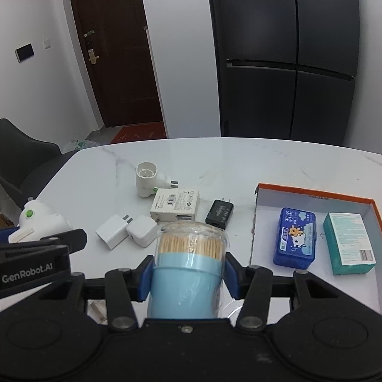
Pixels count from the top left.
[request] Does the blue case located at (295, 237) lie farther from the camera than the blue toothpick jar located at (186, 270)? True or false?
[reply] true
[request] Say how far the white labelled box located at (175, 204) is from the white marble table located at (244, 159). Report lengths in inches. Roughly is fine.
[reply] 8in
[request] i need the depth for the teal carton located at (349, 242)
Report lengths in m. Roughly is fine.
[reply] 0.26m
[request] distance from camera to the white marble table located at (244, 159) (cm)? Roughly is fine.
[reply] 49cm
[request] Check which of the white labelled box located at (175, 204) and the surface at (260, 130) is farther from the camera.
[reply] the surface at (260, 130)
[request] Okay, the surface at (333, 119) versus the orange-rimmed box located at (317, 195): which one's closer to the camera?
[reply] the orange-rimmed box located at (317, 195)
